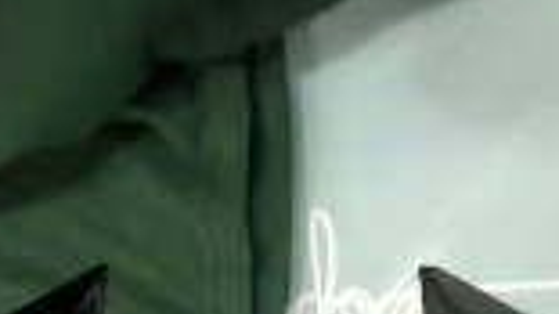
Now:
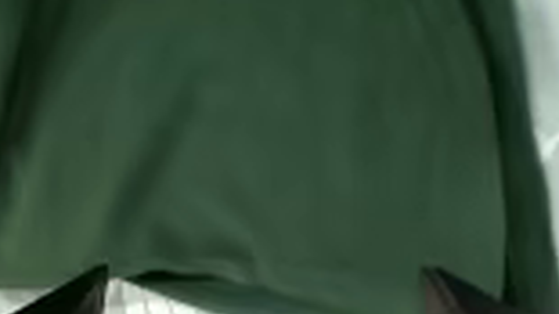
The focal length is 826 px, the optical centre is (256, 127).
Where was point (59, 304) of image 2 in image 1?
on the gripper
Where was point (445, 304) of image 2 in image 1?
on the gripper
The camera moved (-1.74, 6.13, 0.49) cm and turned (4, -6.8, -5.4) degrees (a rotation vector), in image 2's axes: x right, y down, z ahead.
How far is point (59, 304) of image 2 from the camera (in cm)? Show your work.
In image 1: it moves with the camera, so can't triangulate
Depth ≈ 16.7 cm
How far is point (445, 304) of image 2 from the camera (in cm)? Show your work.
In image 1: it moves with the camera, so can't triangulate
Depth ≈ 17.6 cm
